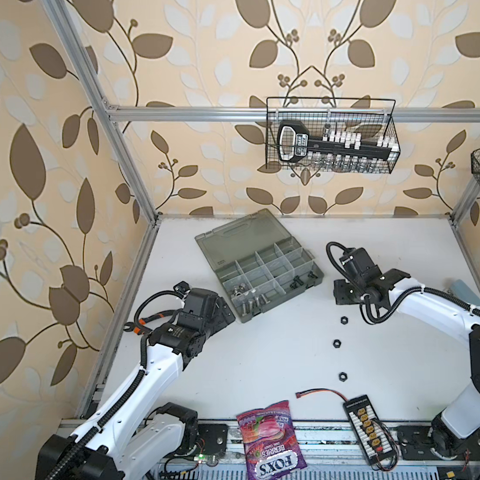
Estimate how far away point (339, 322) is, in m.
0.95
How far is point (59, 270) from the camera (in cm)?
77.9
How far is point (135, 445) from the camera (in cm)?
53.5
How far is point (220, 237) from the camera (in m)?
1.18
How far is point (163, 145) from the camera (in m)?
1.03
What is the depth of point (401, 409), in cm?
80.4
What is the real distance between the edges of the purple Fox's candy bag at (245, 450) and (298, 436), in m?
0.12
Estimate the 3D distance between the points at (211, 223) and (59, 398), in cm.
69.6
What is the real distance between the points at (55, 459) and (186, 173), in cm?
89.5
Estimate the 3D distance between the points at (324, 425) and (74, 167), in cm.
91.2
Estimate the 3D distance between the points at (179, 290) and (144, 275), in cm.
40.6
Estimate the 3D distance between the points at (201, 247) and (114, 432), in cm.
73.4
